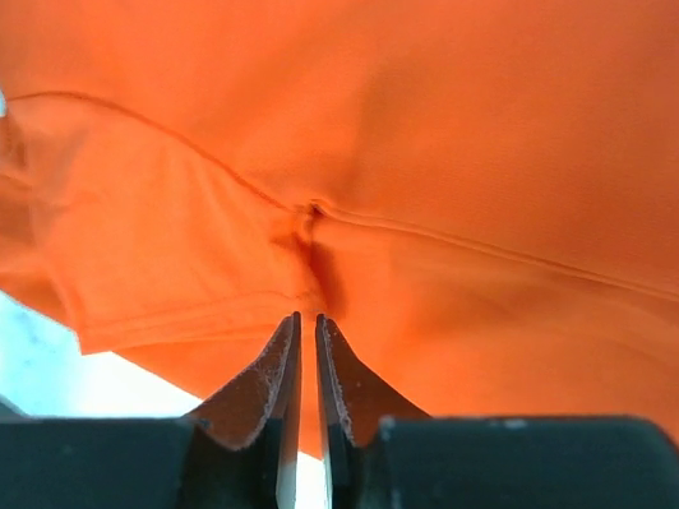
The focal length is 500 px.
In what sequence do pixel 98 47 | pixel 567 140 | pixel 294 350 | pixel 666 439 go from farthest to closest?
pixel 98 47 → pixel 567 140 → pixel 294 350 → pixel 666 439

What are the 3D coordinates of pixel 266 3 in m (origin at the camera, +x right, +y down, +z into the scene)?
(-0.026, -0.090, 0.177)

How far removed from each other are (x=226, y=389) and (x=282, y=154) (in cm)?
11.5

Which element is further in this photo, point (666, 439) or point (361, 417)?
point (361, 417)

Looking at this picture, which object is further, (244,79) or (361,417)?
(244,79)

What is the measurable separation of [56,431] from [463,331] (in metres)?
0.161

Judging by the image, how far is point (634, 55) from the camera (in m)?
0.140

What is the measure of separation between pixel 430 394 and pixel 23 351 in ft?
0.894

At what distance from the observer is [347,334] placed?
0.203 meters

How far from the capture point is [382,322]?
19.4 centimetres

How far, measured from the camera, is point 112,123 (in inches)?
8.66

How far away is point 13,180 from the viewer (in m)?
0.262

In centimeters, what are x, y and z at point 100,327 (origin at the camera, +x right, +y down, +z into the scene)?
(-12.5, 3.8, 25.3)

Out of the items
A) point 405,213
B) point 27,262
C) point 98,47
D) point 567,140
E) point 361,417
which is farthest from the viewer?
point 27,262

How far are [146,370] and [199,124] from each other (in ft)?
0.436

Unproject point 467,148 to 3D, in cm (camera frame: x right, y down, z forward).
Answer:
(4.1, -3.4, 16.3)

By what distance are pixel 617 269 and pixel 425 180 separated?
6.5cm

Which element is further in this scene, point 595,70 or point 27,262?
point 27,262

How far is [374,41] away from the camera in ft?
0.541

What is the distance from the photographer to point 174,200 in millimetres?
217

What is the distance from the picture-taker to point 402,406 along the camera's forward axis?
88 mm

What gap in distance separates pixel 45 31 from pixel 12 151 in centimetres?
7.0

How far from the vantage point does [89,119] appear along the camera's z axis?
22.4cm
